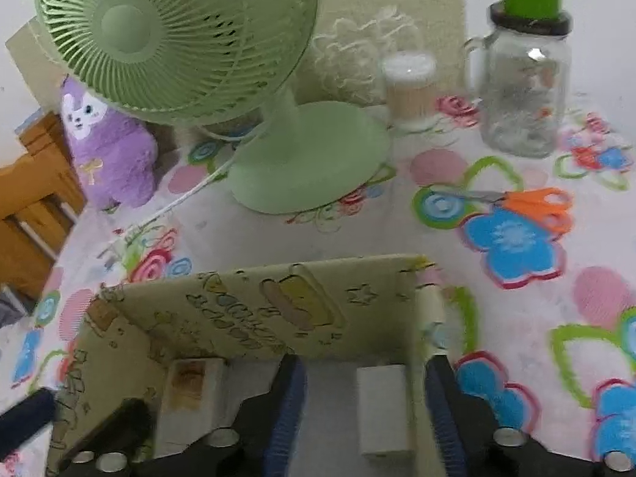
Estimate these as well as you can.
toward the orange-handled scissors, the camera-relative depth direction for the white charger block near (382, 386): farther
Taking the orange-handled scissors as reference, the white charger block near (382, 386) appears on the left side in the photo.
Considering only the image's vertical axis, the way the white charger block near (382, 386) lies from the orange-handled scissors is down.
